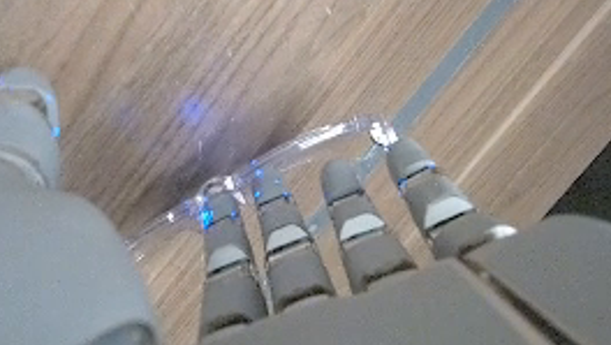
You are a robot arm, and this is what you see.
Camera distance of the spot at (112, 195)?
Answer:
21.5 centimeters or so.
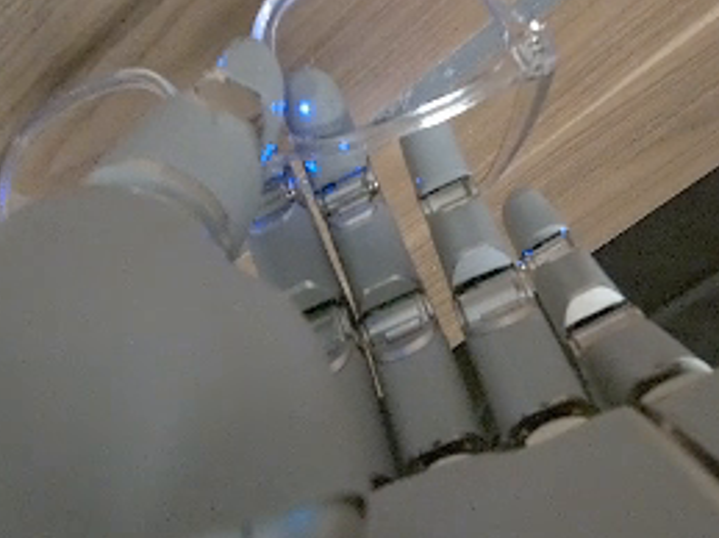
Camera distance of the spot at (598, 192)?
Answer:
45.8 centimeters or so.
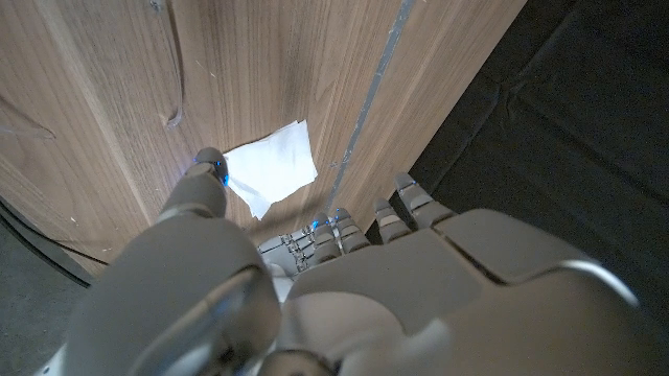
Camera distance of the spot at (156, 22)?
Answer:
21.2 centimeters or so.
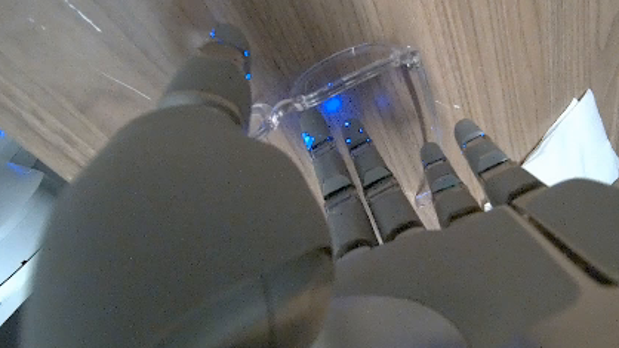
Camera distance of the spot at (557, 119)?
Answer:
26.9 centimeters or so.
